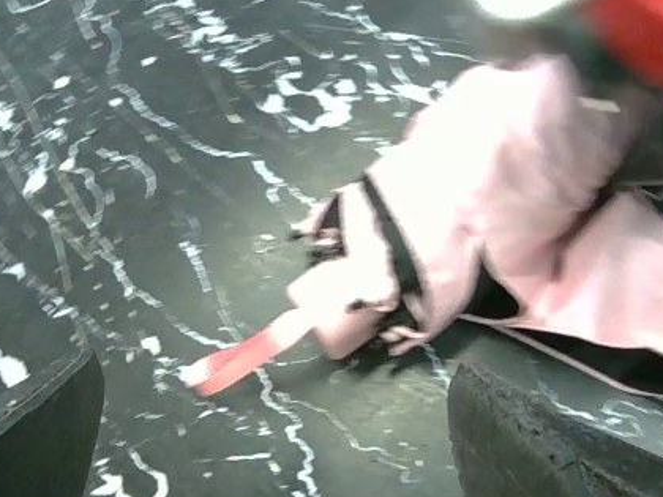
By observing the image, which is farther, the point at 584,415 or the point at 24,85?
the point at 24,85

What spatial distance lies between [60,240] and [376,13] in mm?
185

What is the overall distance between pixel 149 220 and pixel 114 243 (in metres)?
0.02

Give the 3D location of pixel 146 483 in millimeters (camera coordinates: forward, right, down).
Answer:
(273, -77, 98)

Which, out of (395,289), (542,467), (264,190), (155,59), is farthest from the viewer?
(155,59)

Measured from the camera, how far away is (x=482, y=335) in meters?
0.27

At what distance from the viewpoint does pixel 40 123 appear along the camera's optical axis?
0.34 meters

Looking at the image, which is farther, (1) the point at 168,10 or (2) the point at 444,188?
(1) the point at 168,10

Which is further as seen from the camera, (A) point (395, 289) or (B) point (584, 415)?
(B) point (584, 415)

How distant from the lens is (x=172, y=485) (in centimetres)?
27.1

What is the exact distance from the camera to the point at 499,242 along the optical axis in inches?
9.07

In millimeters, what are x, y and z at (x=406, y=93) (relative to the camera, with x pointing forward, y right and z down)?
(314, 33, -69)

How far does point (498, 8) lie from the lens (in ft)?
0.38

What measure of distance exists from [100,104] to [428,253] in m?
0.20

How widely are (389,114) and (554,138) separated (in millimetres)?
99

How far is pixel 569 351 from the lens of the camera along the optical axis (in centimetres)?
25.9

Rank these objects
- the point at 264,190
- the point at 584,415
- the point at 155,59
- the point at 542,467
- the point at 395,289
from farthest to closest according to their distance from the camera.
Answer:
the point at 155,59 → the point at 264,190 → the point at 584,415 → the point at 395,289 → the point at 542,467

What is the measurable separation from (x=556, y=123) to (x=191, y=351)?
168 mm

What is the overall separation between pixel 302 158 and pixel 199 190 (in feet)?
0.16

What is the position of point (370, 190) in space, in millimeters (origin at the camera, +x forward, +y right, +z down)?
(241, 13, -20)

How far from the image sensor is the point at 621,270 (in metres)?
0.23

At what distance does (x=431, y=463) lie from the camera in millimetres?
258

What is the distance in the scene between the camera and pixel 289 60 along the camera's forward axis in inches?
13.02
